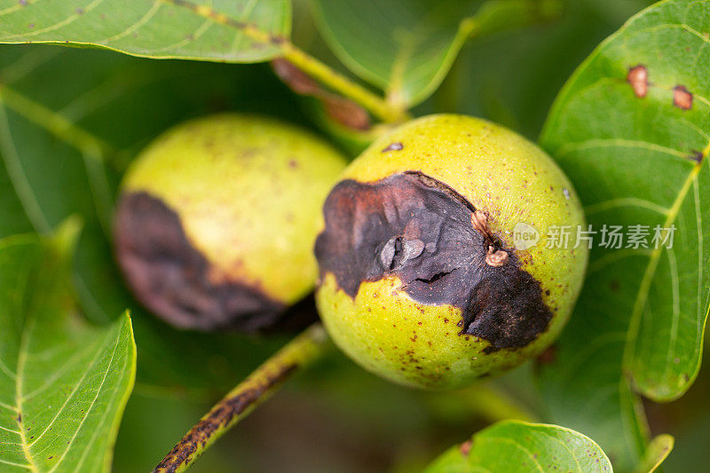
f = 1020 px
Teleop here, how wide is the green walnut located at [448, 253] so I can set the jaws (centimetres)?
4.3 cm

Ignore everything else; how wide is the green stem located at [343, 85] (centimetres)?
0.3 cm

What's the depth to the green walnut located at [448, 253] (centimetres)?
15.6 cm

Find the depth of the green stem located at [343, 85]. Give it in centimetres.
19.3 cm

